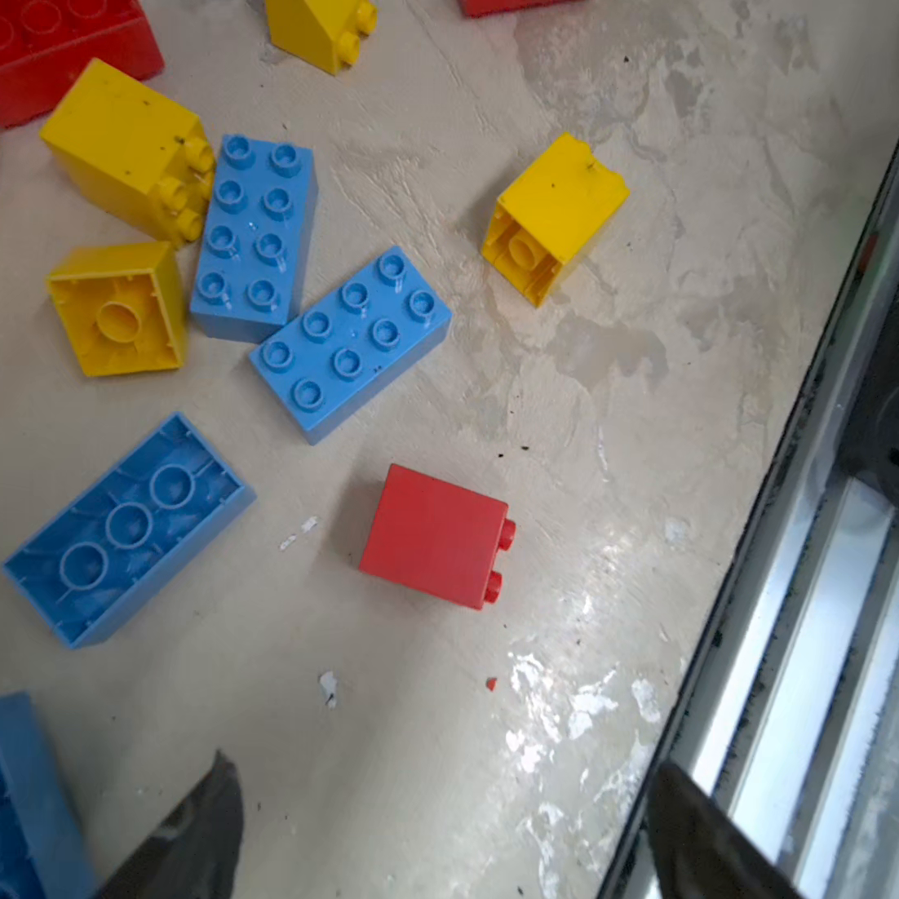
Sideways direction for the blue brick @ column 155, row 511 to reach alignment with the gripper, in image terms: right.
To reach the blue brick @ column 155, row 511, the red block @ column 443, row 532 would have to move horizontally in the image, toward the left.
